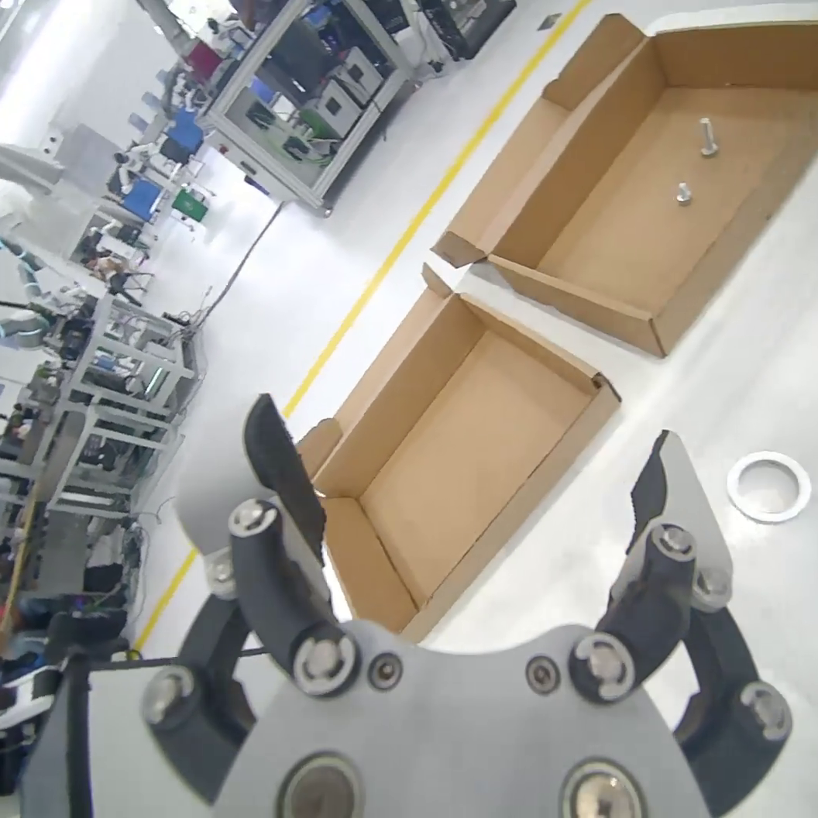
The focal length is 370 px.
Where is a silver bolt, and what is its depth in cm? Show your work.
Pixel: (711, 146)
Opposite edges: (709, 118), (710, 156)
Size in pixels = √((710 - 709)² + (156 - 118)²) = 38 px
Real size ≈ 3.5 cm
Depth = focal length · real size / size in pixels = 370 · 3.5 / 38 = 34.1 cm
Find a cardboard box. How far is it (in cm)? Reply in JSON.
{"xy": [470, 416], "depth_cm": 44.1}
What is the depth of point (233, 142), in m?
2.282
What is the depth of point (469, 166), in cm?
195.2
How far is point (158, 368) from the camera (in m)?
3.190
